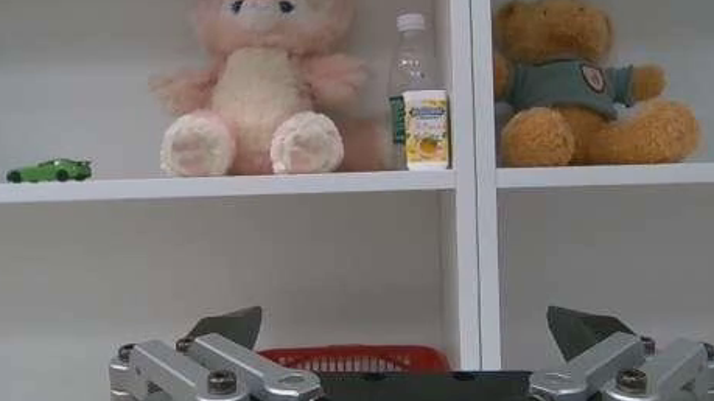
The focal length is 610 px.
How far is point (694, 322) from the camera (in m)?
0.813
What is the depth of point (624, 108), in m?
0.741
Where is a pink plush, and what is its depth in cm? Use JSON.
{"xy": [273, 28], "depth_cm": 69.6}
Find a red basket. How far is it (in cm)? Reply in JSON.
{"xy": [329, 356], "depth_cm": 80.4}
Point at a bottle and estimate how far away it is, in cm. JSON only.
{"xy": [414, 67], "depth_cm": 68.8}
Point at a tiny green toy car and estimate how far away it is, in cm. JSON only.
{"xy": [63, 170], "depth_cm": 62.7}
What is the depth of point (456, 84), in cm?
57.7
